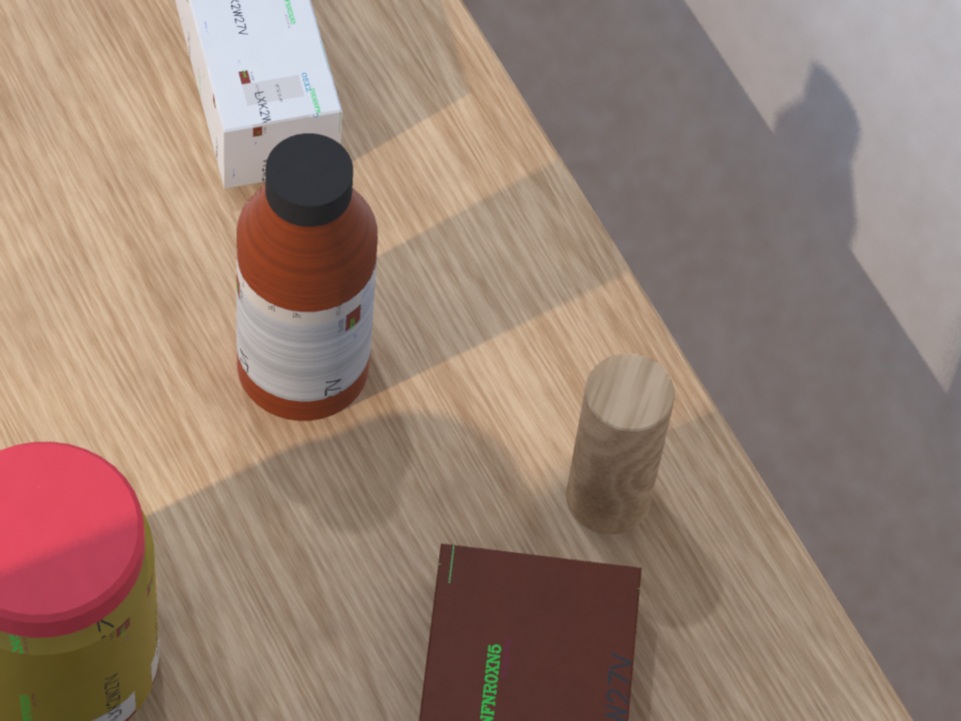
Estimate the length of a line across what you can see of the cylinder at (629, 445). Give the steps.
Actual span ≈ 3.1 cm
Opposite edges: (576, 433), (661, 453)
Span in the image = √((661 - 576)² + (453 - 433)²) = 87 px
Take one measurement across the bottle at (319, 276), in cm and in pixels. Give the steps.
Actual span ≈ 4.9 cm
Opposite edges: (236, 276), (374, 276)
Span in the image = 374 - 236 = 138 px
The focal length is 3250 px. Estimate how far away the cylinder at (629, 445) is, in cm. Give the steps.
Depth = focal length · actual span / span in the image = 3250 · 3.1 / 87 = 115.8 cm
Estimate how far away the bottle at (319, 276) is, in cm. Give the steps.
Depth = focal length · actual span / span in the image = 3250 · 4.9 / 138 = 115.4 cm
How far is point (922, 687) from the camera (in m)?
1.462
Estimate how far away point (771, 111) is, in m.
1.371
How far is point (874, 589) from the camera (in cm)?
147.1
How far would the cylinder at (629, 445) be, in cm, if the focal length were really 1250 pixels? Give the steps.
Depth = focal length · actual span / span in the image = 1250 · 3.1 / 87 = 44.5 cm
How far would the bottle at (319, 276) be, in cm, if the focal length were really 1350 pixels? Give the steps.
Depth = focal length · actual span / span in the image = 1350 · 4.9 / 138 = 47.9 cm
